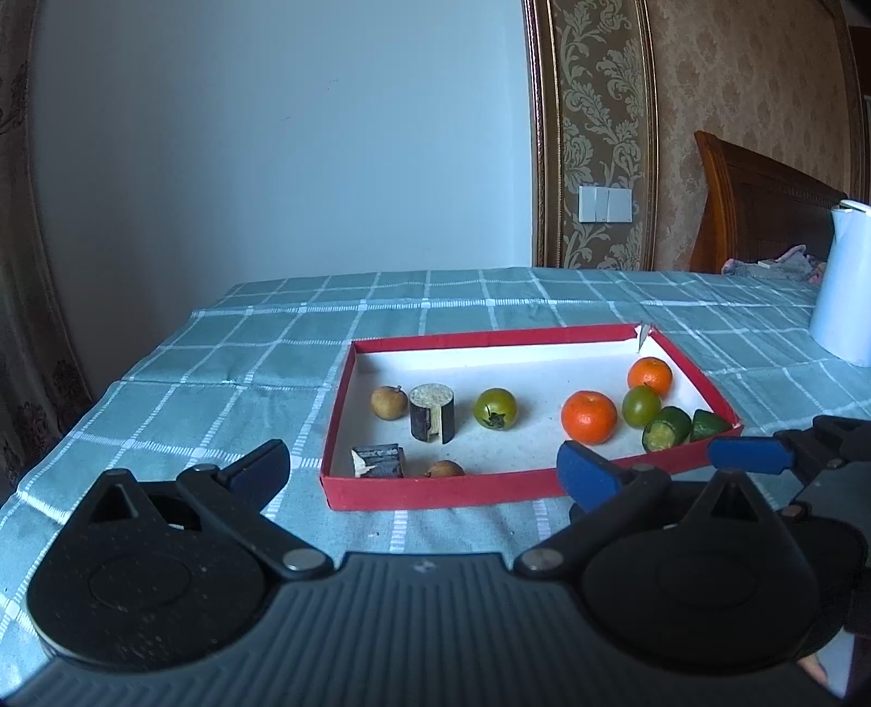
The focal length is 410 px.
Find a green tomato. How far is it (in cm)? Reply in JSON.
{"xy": [497, 406], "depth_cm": 30.1}
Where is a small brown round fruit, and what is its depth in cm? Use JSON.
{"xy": [440, 470], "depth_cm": 24.8}
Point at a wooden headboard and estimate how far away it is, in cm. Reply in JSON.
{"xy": [748, 180], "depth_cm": 95.4}
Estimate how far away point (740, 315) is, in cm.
50.3
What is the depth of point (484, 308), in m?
0.56
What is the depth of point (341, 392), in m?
0.33
